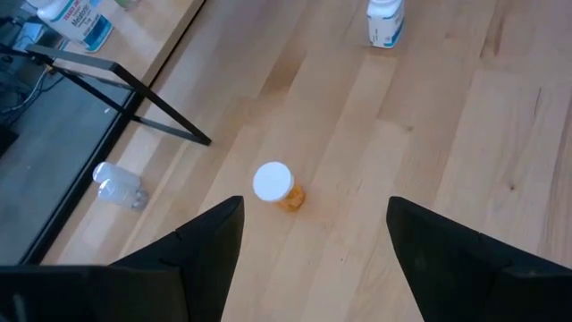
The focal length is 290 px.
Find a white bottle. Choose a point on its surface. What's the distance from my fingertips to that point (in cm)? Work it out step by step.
Where the fingertips would meet: pixel (315, 214), depth ~ 11.0 cm
White bottle: pixel (386, 12), depth ~ 36.1 cm
Forward = object depth - fingertip depth = 36.1 - 11.0 = 25.1 cm
Right of the fingertips ~ 11.3 cm
Down from the fingertips ~ -20.9 cm
Distance = sqrt(forward**2 + right**2 + down**2) = sqrt(25.1**2 + 11.3**2 + (-20.9)**2) = 34.6 cm
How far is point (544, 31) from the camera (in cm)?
34.9
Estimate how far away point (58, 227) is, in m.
0.486
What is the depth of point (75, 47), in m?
0.397
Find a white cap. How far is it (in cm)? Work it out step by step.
Pixel: (273, 182)
Edges: (273, 162), (273, 201)
Size in the image = 201 - 162 = 39 px
Actual size ~ 4.4 cm
Distance = focal length * actual size / size in the image = 290 * 4.4 / 39 = 32.7 cm
